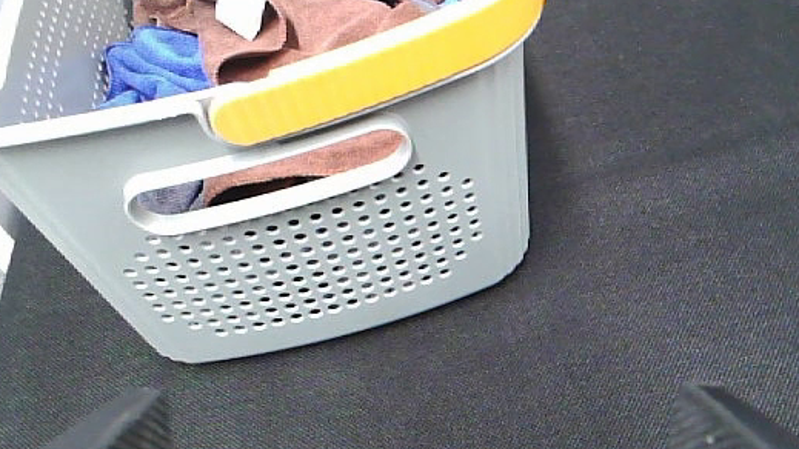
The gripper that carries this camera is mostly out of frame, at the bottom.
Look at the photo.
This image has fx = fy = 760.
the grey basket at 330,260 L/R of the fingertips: Left.
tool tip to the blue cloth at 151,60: 433 millimeters.
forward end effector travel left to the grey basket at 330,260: 245 millimeters.
